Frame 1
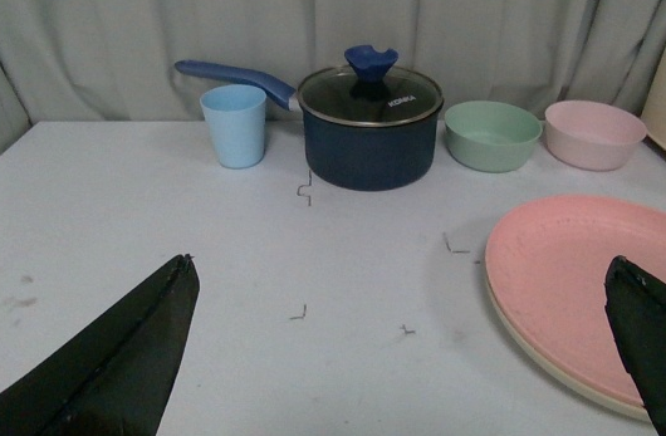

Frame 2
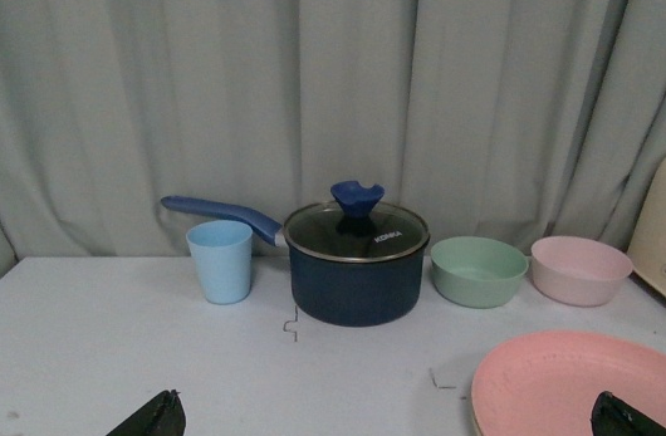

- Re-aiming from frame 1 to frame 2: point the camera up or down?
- up
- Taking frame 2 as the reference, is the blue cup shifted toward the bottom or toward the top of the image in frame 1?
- toward the top
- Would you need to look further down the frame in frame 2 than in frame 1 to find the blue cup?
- yes
